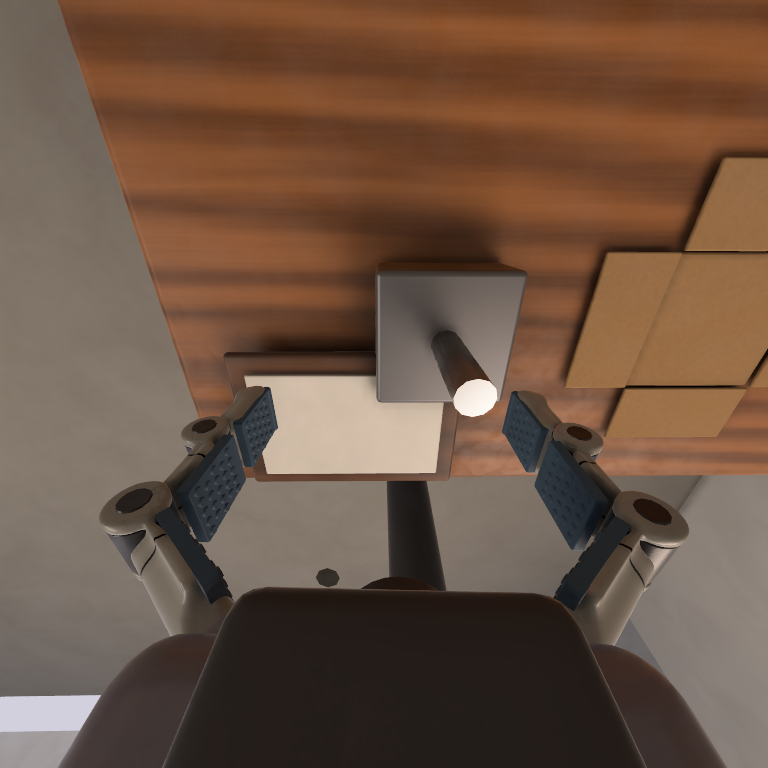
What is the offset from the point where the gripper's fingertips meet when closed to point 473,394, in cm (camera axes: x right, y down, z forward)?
(5.0, -0.5, 3.7)

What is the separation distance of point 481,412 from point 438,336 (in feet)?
0.287

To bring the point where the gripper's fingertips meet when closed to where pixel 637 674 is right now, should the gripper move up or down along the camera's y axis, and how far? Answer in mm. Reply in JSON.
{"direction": "down", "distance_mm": 26}

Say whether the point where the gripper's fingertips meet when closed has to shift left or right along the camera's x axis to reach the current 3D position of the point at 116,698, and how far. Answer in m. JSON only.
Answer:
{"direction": "left", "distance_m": 0.035}

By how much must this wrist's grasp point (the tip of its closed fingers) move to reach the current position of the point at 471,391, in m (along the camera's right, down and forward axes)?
(0.048, -0.007, 0.036)

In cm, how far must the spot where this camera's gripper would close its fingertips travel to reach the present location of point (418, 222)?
20.3

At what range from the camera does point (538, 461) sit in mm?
116

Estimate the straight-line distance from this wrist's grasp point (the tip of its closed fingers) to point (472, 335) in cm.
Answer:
14.5

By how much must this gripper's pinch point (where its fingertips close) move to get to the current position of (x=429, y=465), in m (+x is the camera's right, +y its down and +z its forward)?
(0.050, 0.084, 0.211)

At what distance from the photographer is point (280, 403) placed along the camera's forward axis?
309mm

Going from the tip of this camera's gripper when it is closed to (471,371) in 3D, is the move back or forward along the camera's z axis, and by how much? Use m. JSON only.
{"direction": "forward", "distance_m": 0.042}

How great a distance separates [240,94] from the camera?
0.227 m

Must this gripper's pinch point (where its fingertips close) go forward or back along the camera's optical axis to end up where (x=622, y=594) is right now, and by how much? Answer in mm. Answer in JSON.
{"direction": "back", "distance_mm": 74}

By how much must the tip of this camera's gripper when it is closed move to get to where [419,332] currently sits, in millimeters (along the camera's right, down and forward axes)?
(27, -55, 113)

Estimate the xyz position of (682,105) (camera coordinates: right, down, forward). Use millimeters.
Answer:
(231, -215, 233)

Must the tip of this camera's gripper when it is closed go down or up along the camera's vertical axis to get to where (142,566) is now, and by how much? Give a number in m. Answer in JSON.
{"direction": "down", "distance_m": 0.032}

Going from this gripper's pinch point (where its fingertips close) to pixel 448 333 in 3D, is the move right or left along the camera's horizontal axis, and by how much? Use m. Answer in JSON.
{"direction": "right", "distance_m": 0.050}

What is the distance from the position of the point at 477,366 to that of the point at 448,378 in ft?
0.064

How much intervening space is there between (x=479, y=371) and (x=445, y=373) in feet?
0.083

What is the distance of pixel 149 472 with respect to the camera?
1.430m
